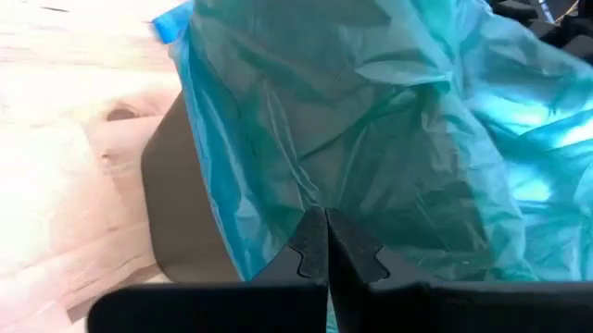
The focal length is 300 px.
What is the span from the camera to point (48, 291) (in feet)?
0.62

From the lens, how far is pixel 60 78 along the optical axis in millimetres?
233

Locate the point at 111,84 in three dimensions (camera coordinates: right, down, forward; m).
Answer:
(-0.165, -0.075, 0.262)

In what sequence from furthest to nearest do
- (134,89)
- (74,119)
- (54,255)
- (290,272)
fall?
1. (134,89)
2. (74,119)
3. (54,255)
4. (290,272)

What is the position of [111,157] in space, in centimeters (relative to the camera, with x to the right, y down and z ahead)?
(-15.3, -1.0, 24.3)

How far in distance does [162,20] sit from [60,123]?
15.3 centimetres

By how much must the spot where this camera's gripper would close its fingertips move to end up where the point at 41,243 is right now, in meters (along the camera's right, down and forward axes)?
(-0.178, 0.029, 0.084)

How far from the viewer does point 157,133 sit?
24.0cm

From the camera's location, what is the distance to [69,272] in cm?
20.0

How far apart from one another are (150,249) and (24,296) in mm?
79

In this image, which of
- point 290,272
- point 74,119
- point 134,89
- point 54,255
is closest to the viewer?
point 290,272

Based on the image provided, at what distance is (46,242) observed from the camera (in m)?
0.20

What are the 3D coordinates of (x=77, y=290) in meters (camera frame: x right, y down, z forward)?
(-0.149, 0.082, 0.200)

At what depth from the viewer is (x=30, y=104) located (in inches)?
8.36

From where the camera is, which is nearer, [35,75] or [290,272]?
[290,272]

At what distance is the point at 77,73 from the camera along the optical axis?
244 mm

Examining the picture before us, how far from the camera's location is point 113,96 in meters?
0.26

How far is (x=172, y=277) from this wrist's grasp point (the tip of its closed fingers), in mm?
183

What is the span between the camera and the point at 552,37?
0.27 m

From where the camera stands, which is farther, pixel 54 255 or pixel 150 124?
pixel 150 124

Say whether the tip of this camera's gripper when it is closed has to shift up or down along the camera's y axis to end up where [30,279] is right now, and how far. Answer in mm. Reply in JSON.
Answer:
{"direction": "down", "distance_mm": 49}

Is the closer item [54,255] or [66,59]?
[54,255]

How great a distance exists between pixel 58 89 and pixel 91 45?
56 millimetres

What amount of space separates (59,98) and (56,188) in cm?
7.2

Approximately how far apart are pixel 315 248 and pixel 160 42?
1.072 ft

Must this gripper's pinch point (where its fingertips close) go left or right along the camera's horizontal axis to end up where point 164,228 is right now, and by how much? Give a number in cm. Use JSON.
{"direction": "left", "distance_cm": 11.5}
